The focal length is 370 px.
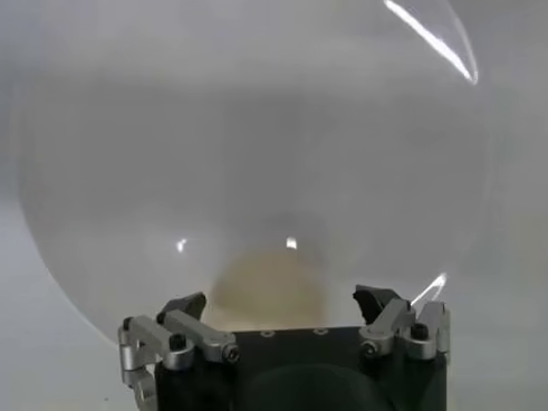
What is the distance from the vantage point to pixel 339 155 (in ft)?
0.865

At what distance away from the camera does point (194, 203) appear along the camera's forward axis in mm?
251

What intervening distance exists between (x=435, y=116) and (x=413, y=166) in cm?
3.9

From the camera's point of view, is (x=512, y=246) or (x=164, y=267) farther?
(x=512, y=246)

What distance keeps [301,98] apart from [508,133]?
0.167 m

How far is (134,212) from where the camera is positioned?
0.798ft

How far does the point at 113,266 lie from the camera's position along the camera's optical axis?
9.58 inches

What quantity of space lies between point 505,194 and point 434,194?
0.063 meters

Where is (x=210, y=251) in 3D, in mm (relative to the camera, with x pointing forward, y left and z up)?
(256, 45, -32)

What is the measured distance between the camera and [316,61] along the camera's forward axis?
25.5cm

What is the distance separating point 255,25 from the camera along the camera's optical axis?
0.247 metres

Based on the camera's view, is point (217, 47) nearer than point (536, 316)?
Yes

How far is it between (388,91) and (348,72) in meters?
0.032

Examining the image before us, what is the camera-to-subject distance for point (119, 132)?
237 mm

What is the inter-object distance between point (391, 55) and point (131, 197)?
0.204 m

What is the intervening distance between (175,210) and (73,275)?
81mm

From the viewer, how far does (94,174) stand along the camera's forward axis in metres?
0.235

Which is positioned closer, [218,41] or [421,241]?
[218,41]

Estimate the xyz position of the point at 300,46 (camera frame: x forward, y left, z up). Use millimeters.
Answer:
(253, -18, 108)

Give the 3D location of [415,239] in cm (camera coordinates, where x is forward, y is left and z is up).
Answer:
(27.4, -10.4, -2.5)

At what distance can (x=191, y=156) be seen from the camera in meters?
0.248
